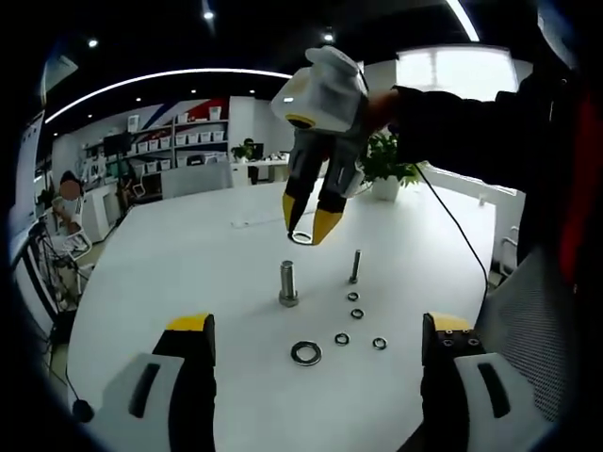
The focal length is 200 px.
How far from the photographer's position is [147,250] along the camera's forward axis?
36.9 centimetres

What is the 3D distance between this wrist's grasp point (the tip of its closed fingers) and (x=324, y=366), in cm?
11.7

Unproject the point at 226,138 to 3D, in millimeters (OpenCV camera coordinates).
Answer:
(-2439, -2521, 4697)

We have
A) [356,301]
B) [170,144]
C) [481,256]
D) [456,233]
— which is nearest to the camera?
[356,301]

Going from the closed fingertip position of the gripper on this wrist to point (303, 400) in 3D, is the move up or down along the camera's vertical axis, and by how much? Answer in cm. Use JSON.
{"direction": "down", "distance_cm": 11.0}

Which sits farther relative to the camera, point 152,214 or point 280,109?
point 152,214

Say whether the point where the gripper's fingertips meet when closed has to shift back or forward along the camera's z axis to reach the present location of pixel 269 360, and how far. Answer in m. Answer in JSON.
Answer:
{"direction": "forward", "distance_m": 0.072}

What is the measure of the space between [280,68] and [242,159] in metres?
2.526

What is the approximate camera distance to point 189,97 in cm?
363.4

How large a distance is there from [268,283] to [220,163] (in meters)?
0.956

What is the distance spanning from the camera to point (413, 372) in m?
0.167

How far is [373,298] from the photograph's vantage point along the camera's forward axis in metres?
0.297

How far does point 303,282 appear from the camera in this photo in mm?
333

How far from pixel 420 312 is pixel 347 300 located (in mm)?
121

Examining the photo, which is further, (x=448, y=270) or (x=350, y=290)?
(x=448, y=270)

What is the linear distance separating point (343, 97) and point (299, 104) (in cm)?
3.6

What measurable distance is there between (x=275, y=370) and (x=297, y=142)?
26.0cm

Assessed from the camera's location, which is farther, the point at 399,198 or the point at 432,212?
the point at 399,198

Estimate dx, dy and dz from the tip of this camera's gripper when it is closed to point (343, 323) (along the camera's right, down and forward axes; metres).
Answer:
(0.035, 0.068, 0.132)

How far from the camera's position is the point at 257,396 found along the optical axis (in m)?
0.141

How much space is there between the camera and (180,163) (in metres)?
4.065

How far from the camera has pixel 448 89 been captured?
5.274 feet

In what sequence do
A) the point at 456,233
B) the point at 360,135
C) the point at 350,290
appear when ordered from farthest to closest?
the point at 456,233 > the point at 350,290 > the point at 360,135

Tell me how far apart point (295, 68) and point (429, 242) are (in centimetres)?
482.1

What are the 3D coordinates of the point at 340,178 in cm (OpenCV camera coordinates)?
(2.6, -5.2, 19.3)

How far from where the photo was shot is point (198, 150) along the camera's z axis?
4.295m

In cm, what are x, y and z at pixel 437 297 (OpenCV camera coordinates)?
(21.7, 11.8, 28.9)
